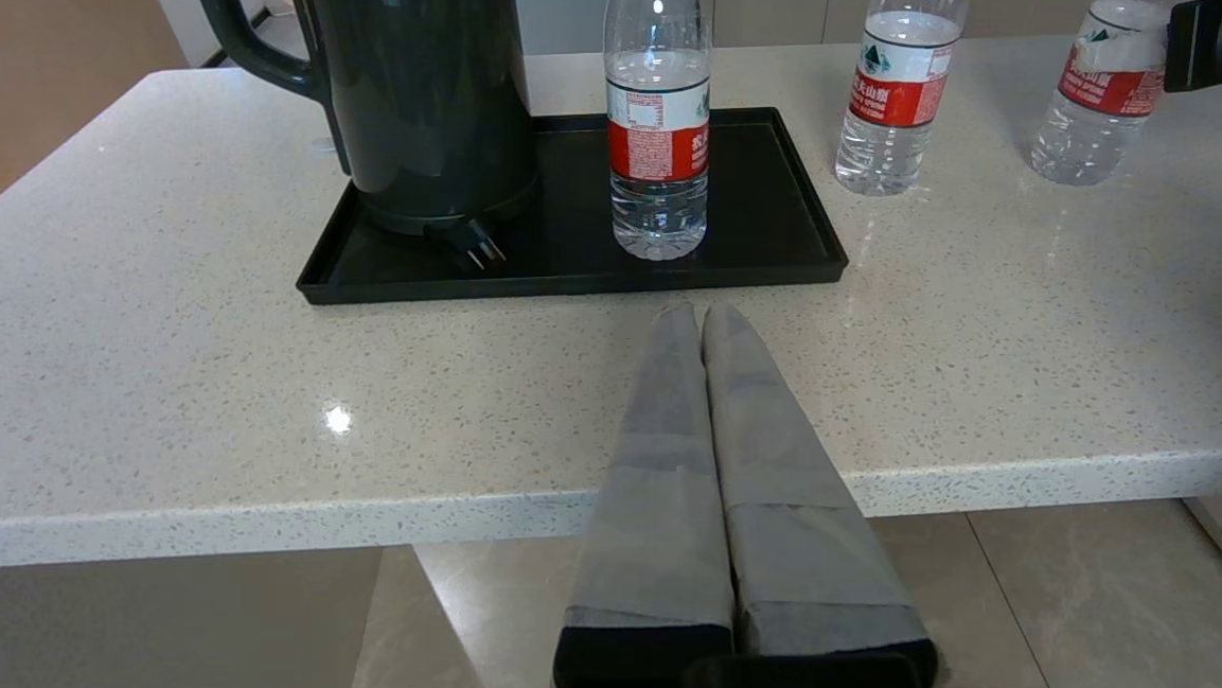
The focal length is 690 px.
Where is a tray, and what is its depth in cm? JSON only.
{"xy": [773, 246], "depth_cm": 47.7}
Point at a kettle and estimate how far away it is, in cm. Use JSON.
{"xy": [409, 71], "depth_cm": 41.7}
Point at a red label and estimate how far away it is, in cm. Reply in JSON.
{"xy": [1121, 92], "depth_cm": 48.1}
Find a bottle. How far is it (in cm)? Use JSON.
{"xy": [655, 7], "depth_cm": 36.4}
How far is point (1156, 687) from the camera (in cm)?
106.1
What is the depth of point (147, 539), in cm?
34.2
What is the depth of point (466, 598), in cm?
120.1
